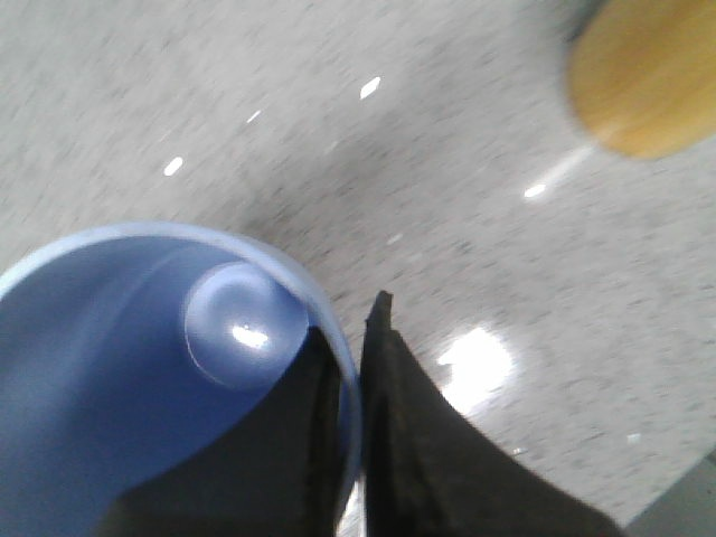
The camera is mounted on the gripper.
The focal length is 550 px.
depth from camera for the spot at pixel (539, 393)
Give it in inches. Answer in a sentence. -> The camera sees the spot at pixel (539, 393) at a depth of 10.4 in.
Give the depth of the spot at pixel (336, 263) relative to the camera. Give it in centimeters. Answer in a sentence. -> The range from the camera to the spot at pixel (336, 263) is 27.5 cm.
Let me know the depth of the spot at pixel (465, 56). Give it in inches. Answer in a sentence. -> Along the camera's viewing axis, the spot at pixel (465, 56) is 11.3 in out.
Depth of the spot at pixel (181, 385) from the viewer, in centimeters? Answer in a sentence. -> In camera coordinates, the spot at pixel (181, 385) has a depth of 17.9 cm.
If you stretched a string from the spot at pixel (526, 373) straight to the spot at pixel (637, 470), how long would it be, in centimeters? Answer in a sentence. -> distance from the spot at pixel (526, 373) to the spot at pixel (637, 470) is roughly 6.7 cm
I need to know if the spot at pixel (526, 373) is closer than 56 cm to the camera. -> yes
